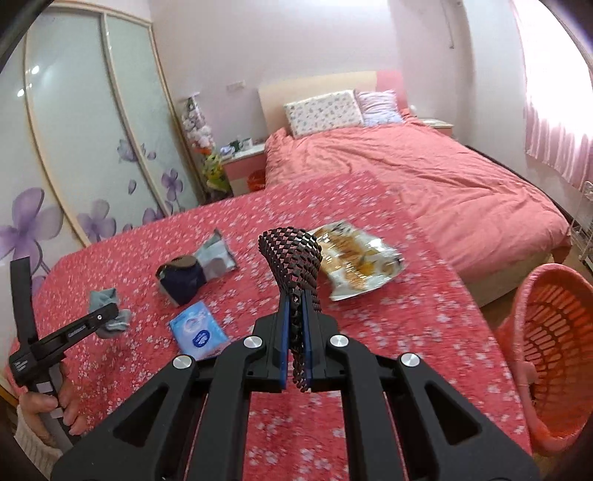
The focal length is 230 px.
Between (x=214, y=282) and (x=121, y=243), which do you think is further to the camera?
(x=121, y=243)

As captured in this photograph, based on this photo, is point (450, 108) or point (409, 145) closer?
point (409, 145)

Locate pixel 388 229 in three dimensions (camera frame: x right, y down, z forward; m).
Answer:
(0.131, -0.018, 0.311)

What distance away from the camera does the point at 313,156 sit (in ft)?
4.492

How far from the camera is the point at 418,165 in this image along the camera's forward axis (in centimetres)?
105.2

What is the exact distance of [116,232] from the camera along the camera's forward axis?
40.25 inches

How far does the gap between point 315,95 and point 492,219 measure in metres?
1.829

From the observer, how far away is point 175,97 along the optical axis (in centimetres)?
170.5

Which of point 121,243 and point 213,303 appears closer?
point 213,303

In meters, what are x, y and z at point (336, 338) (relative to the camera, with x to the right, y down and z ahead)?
(0.014, 0.035, 0.077)

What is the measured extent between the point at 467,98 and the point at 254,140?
2693mm

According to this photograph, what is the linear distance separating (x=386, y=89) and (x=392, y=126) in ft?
1.737

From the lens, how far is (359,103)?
1.791 metres

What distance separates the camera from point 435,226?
25.18 inches

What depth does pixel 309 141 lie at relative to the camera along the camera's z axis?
1.668m

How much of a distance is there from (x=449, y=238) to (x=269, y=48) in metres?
2.158

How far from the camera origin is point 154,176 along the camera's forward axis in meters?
1.449
